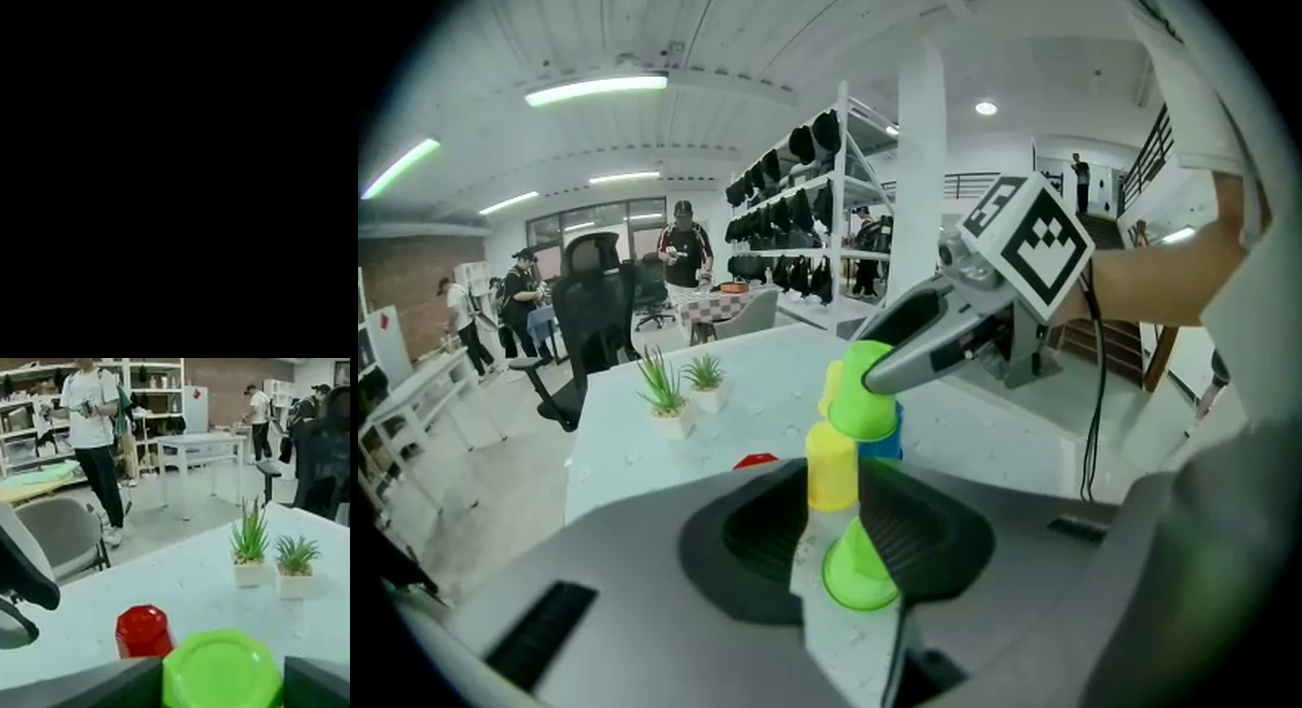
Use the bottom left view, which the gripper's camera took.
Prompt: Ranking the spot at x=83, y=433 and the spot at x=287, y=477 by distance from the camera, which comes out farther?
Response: the spot at x=287, y=477

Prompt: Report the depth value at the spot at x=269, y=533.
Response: 0.51 m

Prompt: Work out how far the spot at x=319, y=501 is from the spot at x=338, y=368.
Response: 5.40 m

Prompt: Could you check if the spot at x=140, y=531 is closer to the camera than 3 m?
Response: yes

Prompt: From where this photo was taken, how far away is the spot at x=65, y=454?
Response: 3.69 m

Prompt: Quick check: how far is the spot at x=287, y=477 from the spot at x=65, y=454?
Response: 3.54 m

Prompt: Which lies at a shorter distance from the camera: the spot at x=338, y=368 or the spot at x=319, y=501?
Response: the spot at x=319, y=501

